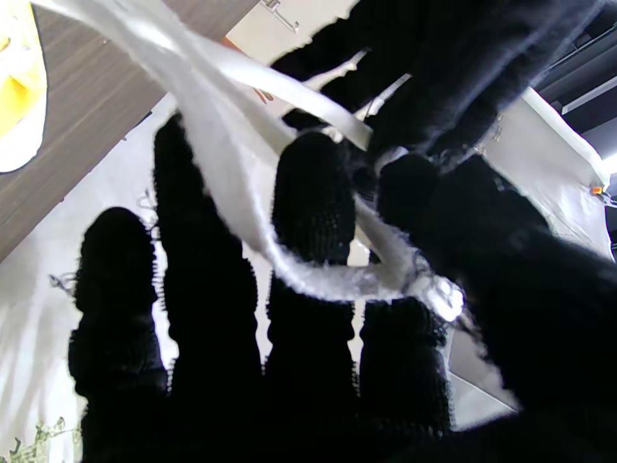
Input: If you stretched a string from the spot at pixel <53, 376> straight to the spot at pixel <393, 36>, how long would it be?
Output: 16.6in
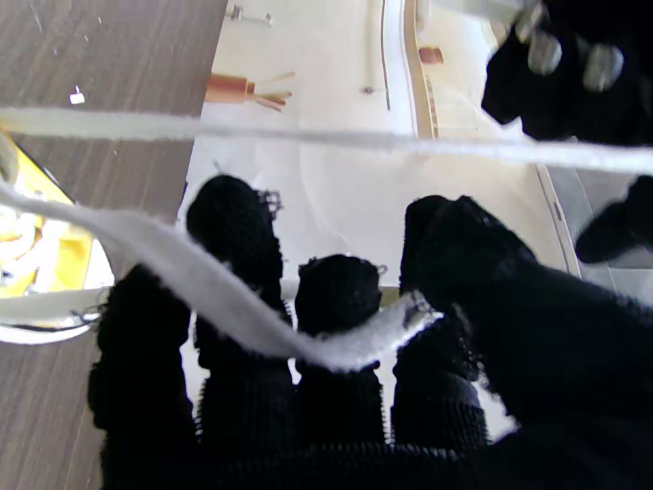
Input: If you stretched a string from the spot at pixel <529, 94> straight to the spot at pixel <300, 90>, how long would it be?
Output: 20.0in
